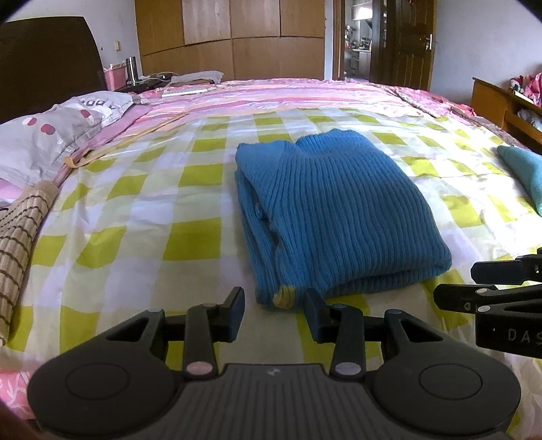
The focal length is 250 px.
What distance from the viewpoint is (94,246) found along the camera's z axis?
0.750ft

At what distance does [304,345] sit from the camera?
0.515ft

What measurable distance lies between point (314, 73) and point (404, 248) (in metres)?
2.334

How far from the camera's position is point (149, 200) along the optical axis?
0.916ft

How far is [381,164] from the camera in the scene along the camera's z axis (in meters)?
0.231

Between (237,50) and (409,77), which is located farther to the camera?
(409,77)

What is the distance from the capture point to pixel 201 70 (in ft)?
5.905

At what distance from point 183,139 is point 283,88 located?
0.605m

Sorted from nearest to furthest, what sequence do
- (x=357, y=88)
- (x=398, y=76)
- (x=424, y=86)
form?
(x=357, y=88) → (x=424, y=86) → (x=398, y=76)

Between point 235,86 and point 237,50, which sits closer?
point 235,86

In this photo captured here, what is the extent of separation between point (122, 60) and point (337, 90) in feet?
5.530

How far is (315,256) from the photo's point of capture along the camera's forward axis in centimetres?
16.4

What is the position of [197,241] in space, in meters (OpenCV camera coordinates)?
(-0.072, 0.006, 0.234)

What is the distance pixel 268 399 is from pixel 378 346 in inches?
5.15

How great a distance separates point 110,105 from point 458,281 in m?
0.883

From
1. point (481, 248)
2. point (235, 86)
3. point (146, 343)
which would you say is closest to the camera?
point (146, 343)

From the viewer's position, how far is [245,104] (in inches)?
26.19

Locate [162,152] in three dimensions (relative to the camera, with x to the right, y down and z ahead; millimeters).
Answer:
(-188, -140, 383)

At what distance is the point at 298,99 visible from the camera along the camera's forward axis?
70.0 cm

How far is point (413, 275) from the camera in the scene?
180 mm

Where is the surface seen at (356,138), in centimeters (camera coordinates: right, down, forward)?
(11.1, -12.8, 30.7)

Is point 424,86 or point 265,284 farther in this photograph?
point 424,86

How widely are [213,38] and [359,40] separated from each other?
431.0 cm
